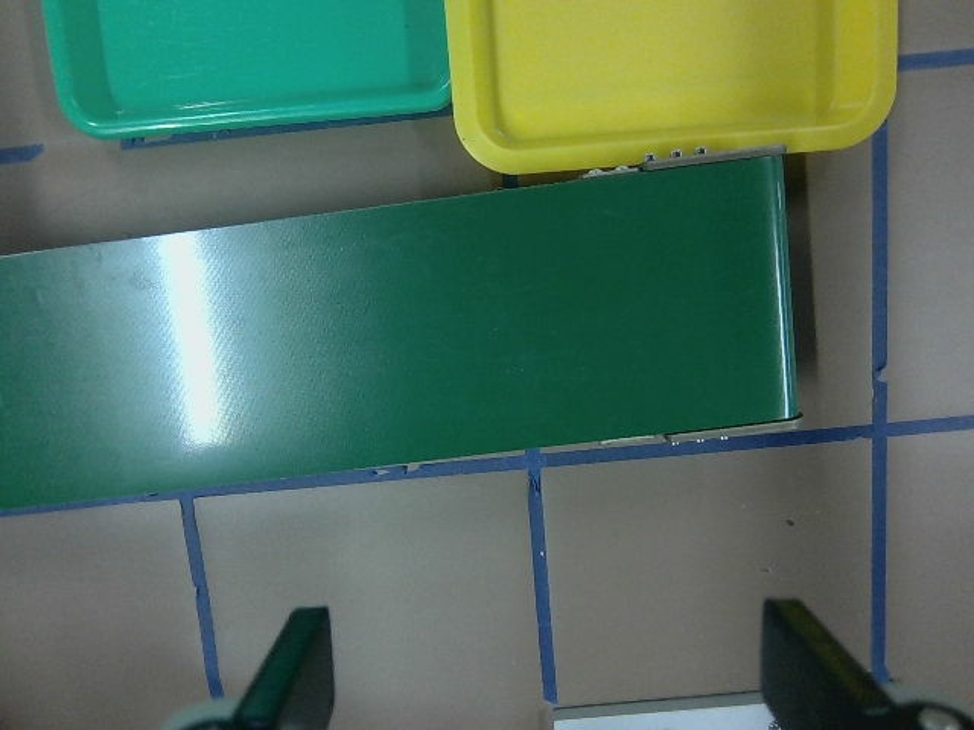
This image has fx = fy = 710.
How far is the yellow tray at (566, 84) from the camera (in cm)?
42.4
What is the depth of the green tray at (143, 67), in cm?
43.1
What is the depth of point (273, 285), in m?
0.406
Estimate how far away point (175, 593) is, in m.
0.514
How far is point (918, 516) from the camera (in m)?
0.500
